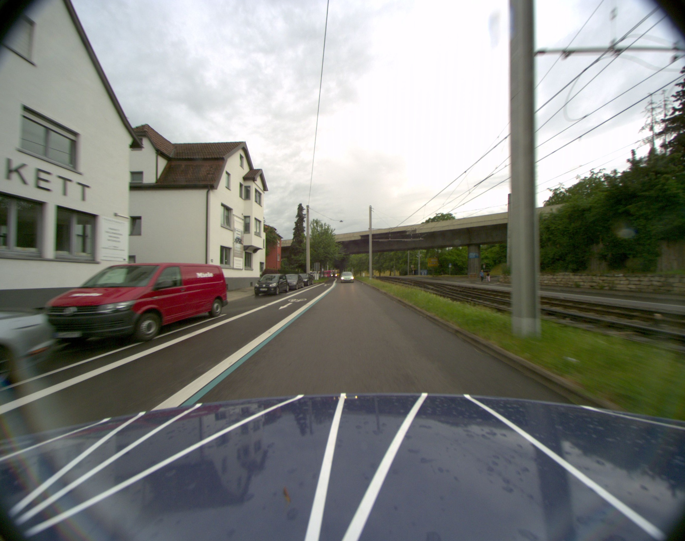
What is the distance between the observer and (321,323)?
7.87 metres

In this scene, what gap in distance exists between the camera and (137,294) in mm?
5557

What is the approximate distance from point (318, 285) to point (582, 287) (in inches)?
967

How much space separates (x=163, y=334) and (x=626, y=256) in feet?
98.6

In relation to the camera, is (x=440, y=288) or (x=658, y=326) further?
(x=440, y=288)

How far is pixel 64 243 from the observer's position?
1009 cm

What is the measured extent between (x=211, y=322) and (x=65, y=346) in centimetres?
387

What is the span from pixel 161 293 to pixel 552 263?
32.0 m

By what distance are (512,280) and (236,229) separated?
19.9m

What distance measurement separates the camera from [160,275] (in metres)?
6.28

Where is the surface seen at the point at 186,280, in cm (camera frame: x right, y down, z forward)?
(-473, 24, 723)

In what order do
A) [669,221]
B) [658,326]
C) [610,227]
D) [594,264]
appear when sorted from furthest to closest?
[594,264], [610,227], [669,221], [658,326]

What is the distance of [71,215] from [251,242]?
1288 centimetres

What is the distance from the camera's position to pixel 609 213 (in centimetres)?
1867

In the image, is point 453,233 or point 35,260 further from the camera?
point 453,233

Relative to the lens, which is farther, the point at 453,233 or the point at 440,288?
the point at 453,233

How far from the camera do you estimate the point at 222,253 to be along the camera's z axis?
2027 cm

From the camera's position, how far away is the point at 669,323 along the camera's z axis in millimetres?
7215

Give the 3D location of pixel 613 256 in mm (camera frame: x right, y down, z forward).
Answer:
(21526, -1325, 19227)

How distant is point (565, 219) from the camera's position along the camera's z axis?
74.5 feet

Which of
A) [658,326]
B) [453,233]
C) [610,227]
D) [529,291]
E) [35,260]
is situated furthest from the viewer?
[453,233]

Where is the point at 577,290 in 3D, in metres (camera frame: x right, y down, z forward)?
(18.34, 1.39, 18.92)

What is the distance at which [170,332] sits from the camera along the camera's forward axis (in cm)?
710
